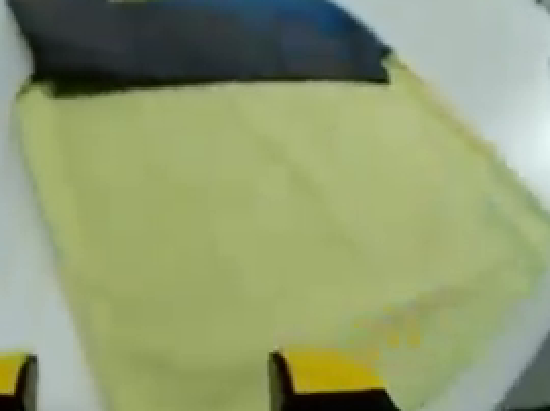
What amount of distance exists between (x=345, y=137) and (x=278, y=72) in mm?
75

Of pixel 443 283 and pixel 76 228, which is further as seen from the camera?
pixel 443 283

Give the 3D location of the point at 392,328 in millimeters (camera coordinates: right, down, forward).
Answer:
(62, 62, 210)

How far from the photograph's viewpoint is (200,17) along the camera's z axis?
34.4 centimetres

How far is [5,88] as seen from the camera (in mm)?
222

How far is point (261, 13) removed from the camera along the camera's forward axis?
1.262ft

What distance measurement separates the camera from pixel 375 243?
24.3 centimetres

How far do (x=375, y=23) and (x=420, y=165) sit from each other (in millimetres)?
257

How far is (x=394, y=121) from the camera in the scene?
337 millimetres

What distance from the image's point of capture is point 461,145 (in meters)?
0.355

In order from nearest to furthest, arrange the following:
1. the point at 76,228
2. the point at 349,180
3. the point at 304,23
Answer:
the point at 76,228 → the point at 349,180 → the point at 304,23

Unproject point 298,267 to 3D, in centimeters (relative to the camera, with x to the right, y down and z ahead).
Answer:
(1.2, 3.0, 21.4)

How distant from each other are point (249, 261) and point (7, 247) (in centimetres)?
11.2

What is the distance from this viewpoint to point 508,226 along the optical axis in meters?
0.303

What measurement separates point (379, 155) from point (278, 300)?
0.146 m

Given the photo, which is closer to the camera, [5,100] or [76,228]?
[76,228]

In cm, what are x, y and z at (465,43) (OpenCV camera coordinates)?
(30.0, -22.5, 57.6)

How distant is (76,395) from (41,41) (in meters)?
0.233

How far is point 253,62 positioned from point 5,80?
0.183 m

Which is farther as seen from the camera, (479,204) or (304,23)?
(304,23)

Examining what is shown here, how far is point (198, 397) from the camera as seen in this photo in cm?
15.6

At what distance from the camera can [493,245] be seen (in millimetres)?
282

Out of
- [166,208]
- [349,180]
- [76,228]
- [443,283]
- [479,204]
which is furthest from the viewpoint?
[479,204]
